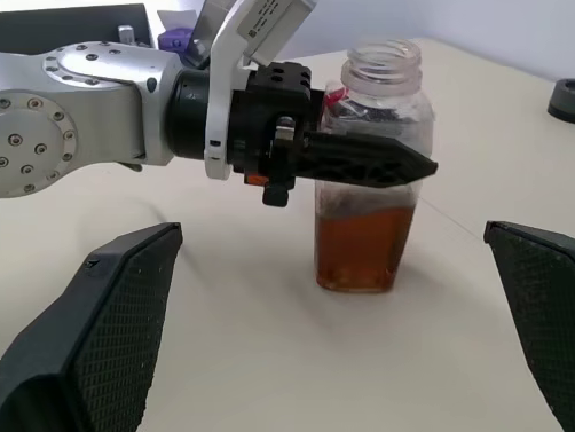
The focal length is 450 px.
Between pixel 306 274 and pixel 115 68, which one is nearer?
pixel 115 68

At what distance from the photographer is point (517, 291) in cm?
9.2

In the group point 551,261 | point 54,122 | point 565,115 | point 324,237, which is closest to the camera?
point 551,261

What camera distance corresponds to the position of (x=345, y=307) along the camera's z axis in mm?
288

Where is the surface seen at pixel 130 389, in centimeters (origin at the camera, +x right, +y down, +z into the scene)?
(-2.5, 2.8, 7.4)

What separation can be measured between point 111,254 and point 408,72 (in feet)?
0.594

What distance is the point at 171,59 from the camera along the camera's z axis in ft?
0.756

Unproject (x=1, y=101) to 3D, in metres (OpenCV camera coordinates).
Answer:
(-0.124, -0.050, 0.192)

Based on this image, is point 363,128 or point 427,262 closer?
point 363,128

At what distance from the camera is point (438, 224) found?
14.06 inches

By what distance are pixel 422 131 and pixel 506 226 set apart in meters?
0.141

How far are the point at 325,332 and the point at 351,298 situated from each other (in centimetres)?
3.3

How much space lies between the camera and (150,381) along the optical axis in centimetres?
8.3

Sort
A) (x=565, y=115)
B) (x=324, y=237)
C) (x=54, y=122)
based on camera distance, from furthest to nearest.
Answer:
(x=565, y=115)
(x=324, y=237)
(x=54, y=122)

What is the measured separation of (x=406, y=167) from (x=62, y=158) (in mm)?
169

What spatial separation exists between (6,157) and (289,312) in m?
0.175

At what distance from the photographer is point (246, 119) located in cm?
22.3

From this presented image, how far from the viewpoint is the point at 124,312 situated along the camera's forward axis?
7.3cm

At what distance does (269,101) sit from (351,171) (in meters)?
0.053

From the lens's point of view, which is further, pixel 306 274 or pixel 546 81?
pixel 546 81

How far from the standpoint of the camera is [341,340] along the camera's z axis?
0.875ft

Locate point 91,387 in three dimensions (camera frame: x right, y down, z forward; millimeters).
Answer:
(-27, 23, 63)

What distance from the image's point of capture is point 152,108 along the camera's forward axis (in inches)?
8.79
